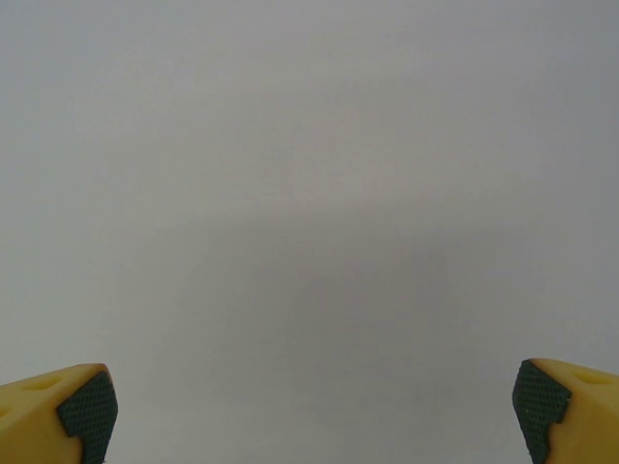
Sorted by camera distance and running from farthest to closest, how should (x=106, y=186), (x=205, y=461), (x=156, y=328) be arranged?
(x=106, y=186) → (x=156, y=328) → (x=205, y=461)

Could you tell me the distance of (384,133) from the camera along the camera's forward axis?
225 mm

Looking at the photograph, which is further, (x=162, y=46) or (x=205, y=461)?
(x=162, y=46)

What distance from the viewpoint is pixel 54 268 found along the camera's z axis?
7.89 inches

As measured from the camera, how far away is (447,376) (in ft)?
0.571

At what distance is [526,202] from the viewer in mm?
205

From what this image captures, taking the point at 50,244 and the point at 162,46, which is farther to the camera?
the point at 162,46

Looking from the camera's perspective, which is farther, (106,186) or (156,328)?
(106,186)

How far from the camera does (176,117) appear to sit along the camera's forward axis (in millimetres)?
236

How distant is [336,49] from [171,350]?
0.641 feet

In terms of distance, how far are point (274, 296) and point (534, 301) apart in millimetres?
119

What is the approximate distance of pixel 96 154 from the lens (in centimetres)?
22.7

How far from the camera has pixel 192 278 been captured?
0.643 feet

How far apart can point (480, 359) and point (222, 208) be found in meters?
0.140

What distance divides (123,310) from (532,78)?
253 millimetres

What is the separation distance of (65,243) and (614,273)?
26.4cm

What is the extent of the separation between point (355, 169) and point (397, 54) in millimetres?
87

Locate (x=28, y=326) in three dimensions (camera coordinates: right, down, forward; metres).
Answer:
(-0.129, 0.044, 0.189)

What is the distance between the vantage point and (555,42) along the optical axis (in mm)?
245

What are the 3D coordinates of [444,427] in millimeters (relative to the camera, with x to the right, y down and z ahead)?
(55, 79, 166)

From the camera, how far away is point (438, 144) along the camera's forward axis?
22.1cm

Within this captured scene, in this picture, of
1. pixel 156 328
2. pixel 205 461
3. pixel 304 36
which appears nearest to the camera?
pixel 205 461

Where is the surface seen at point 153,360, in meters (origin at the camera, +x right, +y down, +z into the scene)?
(-0.069, 0.056, 0.181)
